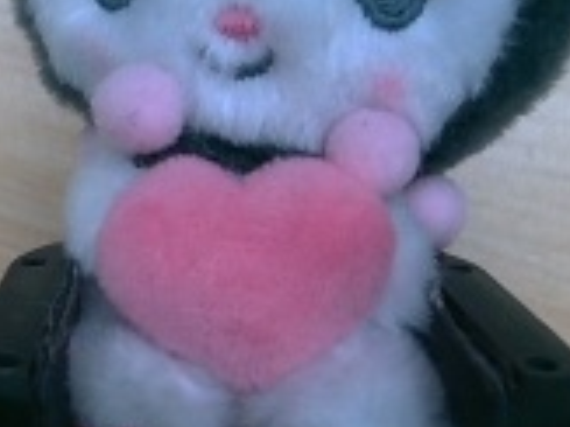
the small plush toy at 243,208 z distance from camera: 2.6 inches
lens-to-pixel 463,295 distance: 3.6 inches
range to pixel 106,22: 2.8 inches
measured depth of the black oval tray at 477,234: Not found
